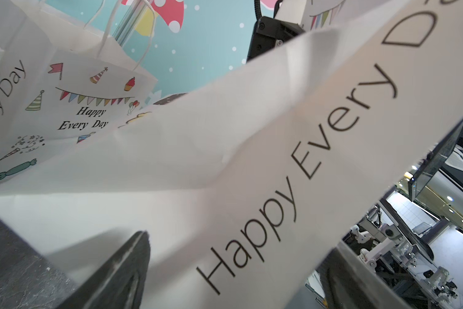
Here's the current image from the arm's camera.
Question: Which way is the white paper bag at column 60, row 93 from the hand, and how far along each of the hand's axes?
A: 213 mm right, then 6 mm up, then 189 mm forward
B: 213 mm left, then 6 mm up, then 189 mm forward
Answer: B

